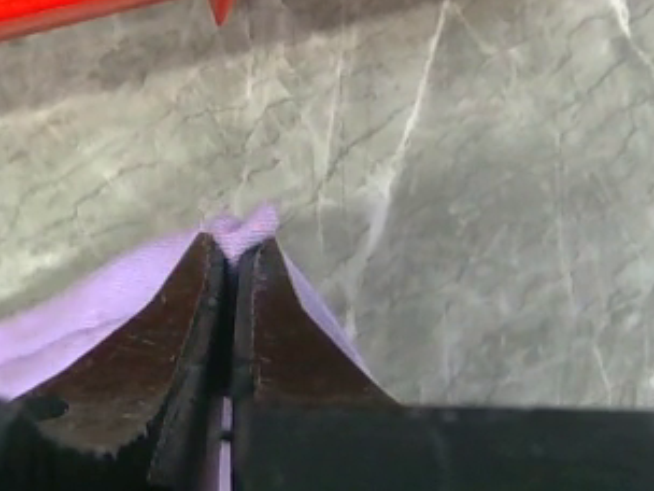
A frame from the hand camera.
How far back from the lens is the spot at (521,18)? 26.6 centimetres
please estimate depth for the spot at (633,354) 26.9 centimetres
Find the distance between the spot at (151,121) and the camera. 23.9 centimetres
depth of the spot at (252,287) 11.6 centimetres
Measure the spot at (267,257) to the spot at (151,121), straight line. 12.0 centimetres
